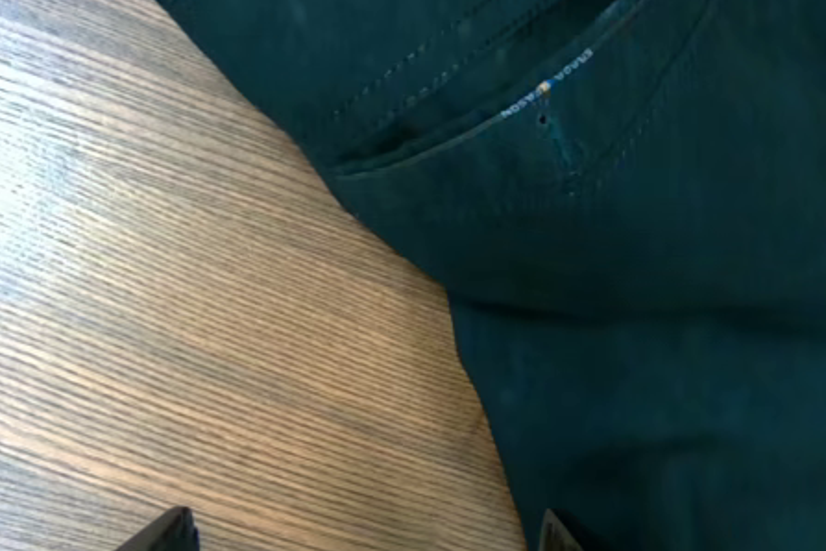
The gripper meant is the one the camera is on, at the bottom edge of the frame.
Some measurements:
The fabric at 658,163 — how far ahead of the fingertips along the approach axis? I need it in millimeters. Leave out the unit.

82

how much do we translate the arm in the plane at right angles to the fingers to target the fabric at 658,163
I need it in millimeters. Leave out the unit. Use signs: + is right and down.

(+72, -43)

